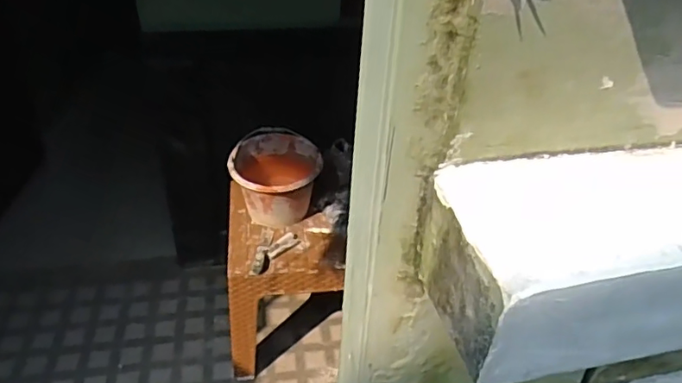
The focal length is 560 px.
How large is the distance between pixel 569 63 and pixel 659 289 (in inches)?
4.92

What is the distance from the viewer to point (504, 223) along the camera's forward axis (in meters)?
0.296

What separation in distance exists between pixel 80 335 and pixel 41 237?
1.395 feet

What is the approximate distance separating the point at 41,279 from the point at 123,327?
35.2 cm

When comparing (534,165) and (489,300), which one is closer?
(489,300)

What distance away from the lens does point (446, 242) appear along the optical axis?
0.313 m

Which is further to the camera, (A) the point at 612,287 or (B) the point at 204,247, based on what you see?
(B) the point at 204,247

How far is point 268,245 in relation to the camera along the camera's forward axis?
65.96 inches

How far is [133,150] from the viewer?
2.064m

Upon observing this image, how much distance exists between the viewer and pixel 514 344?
28.1 centimetres

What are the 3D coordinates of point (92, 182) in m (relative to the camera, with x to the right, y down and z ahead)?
(-0.923, -0.034, 2.098)

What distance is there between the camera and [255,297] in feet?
5.369

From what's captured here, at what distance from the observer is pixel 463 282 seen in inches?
11.86

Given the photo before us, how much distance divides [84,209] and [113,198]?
0.112 metres

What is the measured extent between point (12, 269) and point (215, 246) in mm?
726

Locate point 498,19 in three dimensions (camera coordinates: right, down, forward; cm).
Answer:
(7.6, -8.3, 27.3)

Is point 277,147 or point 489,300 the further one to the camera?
point 277,147

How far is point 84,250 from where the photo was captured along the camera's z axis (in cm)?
206.7

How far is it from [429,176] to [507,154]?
0.048m

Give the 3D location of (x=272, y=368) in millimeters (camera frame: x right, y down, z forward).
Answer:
(-225, 581, 1847)

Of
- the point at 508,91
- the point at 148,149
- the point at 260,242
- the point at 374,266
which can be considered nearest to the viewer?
the point at 508,91

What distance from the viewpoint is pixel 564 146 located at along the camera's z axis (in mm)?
337

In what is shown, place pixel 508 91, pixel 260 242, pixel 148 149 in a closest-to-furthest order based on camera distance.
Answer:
pixel 508 91 < pixel 260 242 < pixel 148 149
